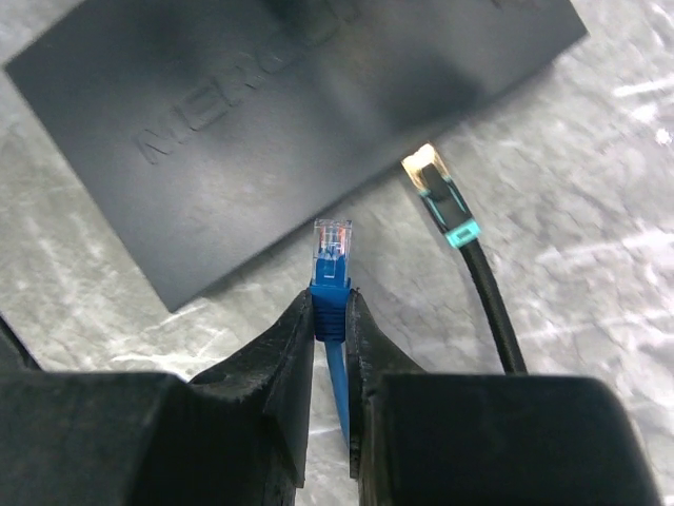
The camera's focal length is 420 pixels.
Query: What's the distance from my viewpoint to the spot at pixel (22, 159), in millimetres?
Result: 166
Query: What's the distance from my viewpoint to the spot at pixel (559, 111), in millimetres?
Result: 147
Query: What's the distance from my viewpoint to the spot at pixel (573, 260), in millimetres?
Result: 153
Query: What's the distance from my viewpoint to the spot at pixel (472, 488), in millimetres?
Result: 29
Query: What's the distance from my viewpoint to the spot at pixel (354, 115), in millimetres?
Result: 129
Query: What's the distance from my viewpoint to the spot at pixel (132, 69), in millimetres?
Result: 133
